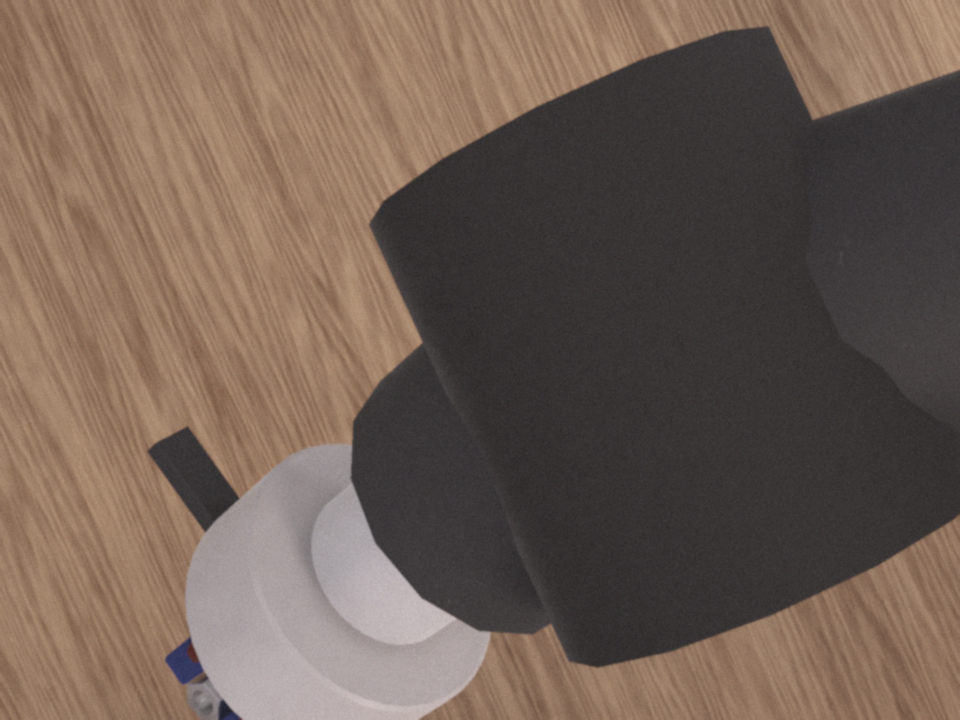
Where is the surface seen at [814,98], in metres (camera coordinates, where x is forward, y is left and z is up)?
(0.798, -0.179, 0.140)

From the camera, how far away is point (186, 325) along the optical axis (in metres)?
0.792

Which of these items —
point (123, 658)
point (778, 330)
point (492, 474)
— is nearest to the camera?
point (778, 330)

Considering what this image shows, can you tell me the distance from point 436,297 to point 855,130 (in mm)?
88

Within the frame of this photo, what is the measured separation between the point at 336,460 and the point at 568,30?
1.502 ft

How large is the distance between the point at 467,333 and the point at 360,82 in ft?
1.745

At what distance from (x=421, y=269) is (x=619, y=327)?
4.5cm

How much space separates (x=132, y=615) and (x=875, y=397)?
0.584 metres

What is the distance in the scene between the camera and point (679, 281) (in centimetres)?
27.0

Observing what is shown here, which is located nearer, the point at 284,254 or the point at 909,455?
the point at 909,455

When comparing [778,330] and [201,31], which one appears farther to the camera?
[201,31]

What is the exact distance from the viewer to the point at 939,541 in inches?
31.02

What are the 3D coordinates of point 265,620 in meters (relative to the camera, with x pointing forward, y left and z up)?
(0.360, 0.052, -0.063)

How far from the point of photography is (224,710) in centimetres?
44.2

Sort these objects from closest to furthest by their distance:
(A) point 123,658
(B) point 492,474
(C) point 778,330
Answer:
(C) point 778,330 < (B) point 492,474 < (A) point 123,658

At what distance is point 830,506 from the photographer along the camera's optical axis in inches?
10.55

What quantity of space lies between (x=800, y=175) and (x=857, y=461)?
0.055 m

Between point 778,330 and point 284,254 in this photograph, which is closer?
point 778,330

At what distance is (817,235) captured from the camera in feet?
0.912

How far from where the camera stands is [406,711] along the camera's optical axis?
37.0 centimetres

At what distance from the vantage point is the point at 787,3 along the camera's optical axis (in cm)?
80.0

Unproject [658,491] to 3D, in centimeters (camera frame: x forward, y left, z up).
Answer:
(27.2, -3.3, -2.4)

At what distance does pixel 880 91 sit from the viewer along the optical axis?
31.42 inches
